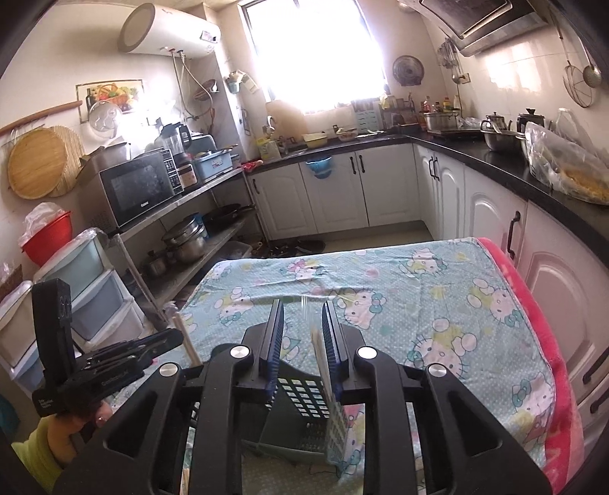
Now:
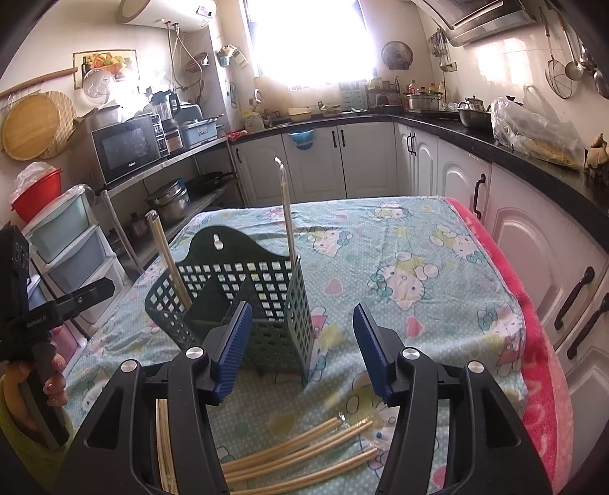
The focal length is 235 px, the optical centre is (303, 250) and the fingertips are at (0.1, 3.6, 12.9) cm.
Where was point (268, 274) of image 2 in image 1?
[301, 387]
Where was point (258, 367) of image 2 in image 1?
[291, 461]
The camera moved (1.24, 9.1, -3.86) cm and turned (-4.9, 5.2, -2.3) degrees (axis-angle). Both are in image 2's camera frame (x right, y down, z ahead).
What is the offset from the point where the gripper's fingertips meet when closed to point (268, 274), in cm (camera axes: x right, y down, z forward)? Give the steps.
Same point in image 1: (301, 387)
Lens distortion: too large to triangulate
Depth by eye ≈ 25.8 cm
Right of the camera = (x - centre x) · depth / focal length = (268 - 303) · 25.8 / 235 = -3.8 cm
Down from the camera = (y - centre y) · depth / focal length = (274 - 250) · 25.8 / 235 = 2.6 cm
Offset = (right, down, depth) - fingertips = (-3.8, 2.6, 25.8) - (0.1, 3.6, 12.9) = (-3.9, -1.0, 12.9) cm
Would closing now pinch that exact spot? no
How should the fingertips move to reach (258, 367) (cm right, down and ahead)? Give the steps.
Same point in image 1: (291, 461)
Lens distortion: too large to triangulate
Depth by eye ≈ 24.8 cm
Right of the camera ≈ -5.3 cm
Down from the camera ≈ 13.8 cm
Offset = (right, down, depth) - fingertips = (-5.3, 13.8, 24.8) - (0.1, 3.6, 12.9) = (-5.4, 10.2, 11.9) cm
Would closing now pinch that exact spot? no
